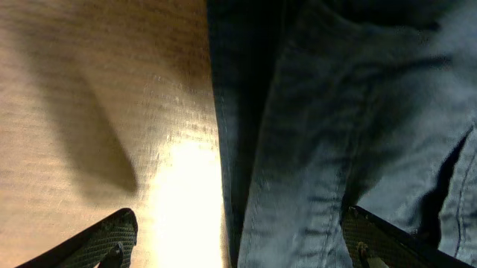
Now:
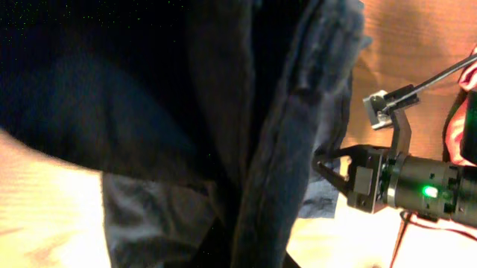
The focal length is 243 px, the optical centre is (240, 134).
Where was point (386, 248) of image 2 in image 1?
out of view
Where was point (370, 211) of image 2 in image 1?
moved
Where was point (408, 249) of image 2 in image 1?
out of view
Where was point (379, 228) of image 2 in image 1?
out of view
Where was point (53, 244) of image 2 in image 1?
out of view
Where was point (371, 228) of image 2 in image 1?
out of view
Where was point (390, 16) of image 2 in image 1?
out of view
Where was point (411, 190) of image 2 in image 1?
moved
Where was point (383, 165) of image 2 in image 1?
out of view
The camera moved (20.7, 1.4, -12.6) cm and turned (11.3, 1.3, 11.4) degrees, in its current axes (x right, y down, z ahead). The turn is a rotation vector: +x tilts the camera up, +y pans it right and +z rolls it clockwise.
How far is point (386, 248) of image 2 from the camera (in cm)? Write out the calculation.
In image 1: out of view, so can't triangulate
Depth ≈ 43.6 cm
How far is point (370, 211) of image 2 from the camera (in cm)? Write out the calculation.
In image 1: it moved, so can't triangulate
Depth ≈ 24.0 cm
